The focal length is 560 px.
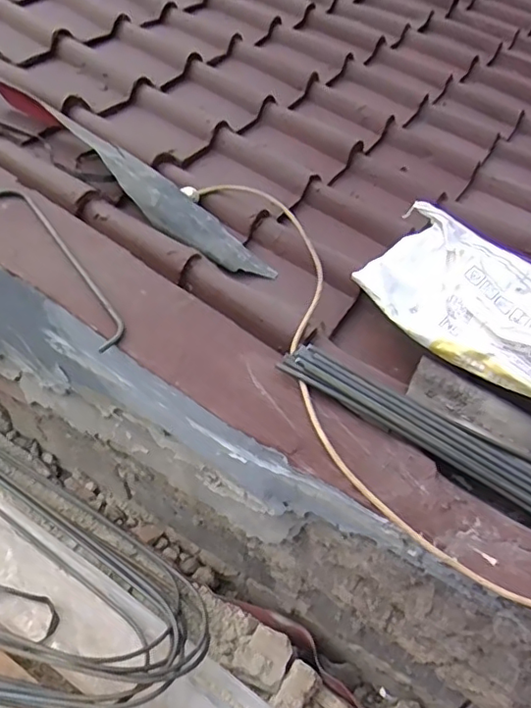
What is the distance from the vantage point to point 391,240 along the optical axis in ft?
3.64

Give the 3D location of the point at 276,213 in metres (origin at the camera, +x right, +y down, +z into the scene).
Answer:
(0.021, -0.259, 1.051)

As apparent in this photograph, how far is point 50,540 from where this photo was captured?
111.8cm

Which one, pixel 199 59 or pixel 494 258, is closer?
pixel 494 258

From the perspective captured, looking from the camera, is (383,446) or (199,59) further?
(199,59)

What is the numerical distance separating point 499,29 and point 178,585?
77.27 inches

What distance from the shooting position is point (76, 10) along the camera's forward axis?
1467mm

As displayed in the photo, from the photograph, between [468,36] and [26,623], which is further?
[468,36]

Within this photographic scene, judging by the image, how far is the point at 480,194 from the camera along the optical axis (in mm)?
1272

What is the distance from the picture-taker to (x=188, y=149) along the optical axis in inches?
46.99

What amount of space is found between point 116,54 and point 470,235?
91.7cm

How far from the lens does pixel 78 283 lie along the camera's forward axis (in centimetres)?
79.0

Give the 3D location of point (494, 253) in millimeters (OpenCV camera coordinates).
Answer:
(398, -172, 968)

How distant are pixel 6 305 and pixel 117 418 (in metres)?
0.24

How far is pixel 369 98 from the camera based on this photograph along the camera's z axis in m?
1.40

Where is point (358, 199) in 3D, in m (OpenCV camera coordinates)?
(0.194, -0.317, 1.168)

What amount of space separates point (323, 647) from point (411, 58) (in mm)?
1598

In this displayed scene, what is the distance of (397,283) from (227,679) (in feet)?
2.40

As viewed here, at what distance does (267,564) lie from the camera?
947 mm

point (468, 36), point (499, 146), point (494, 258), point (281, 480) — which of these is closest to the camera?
point (281, 480)

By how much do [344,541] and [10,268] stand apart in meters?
0.60

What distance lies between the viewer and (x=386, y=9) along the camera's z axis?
1848 millimetres

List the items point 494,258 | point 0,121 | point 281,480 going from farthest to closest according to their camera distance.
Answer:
point 0,121
point 494,258
point 281,480
